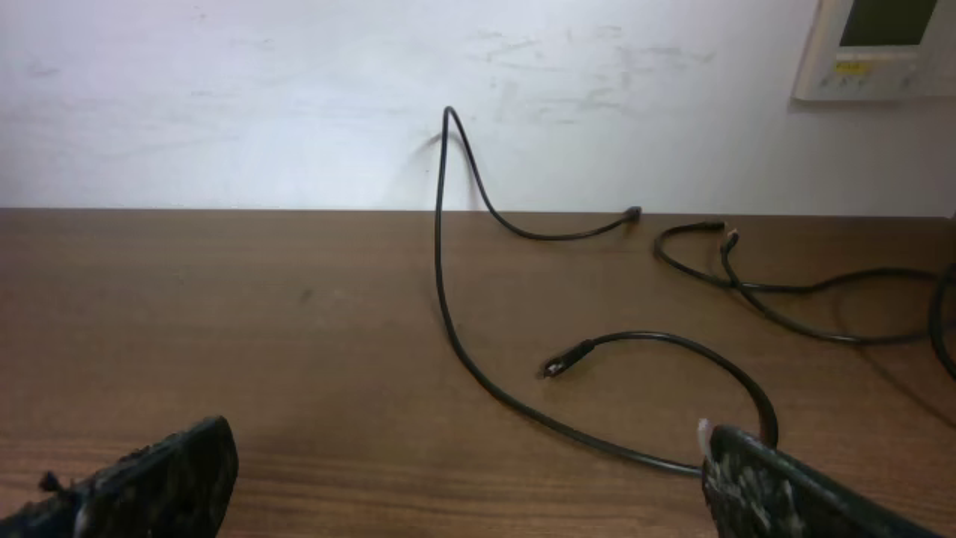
Sideways distance, fingertips to the small plug seen at (553, 368)? Use centimetres. Format: JSON Positive means left.
Answer:
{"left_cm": -5.6}
Estimate how much forward motion is left before the fingertips come level with the small plug seen at (553, 368). Use centimetres. Format: JSON
Answer:
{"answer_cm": 21.8}
